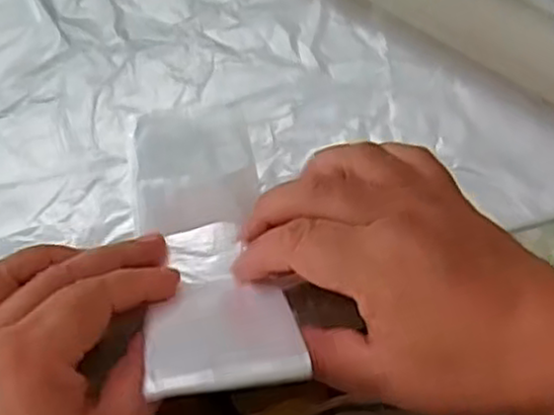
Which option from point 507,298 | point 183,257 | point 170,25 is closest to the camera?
point 507,298

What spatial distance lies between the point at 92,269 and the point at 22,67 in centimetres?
12.6

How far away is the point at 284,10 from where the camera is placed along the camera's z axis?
40.1 cm

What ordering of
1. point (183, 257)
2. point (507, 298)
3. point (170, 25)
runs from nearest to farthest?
point (507, 298) → point (183, 257) → point (170, 25)

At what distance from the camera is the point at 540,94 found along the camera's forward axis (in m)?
0.376

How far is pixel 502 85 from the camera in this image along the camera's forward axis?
38.8 cm

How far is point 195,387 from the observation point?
0.280 meters

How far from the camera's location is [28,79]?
0.379m

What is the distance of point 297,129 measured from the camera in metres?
0.381

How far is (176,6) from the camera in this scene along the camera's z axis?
1.309 feet

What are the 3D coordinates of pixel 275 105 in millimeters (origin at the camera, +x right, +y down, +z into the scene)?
(-1, -54, 383)

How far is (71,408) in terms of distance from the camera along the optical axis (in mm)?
282

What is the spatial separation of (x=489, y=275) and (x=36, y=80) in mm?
248

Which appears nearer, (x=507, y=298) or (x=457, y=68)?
(x=507, y=298)

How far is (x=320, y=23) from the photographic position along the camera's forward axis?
399 mm

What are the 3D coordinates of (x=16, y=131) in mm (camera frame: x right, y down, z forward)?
(-133, -39, 371)

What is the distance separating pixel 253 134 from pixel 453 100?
4.35 inches

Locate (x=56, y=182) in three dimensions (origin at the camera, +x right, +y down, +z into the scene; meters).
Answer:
(-0.111, -0.013, 0.365)

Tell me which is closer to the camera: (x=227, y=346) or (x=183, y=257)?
(x=227, y=346)

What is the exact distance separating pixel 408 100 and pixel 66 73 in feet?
0.599

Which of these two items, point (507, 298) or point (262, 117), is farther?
point (262, 117)

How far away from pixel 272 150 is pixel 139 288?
3.97 inches

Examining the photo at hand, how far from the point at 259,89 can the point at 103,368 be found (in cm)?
16.4
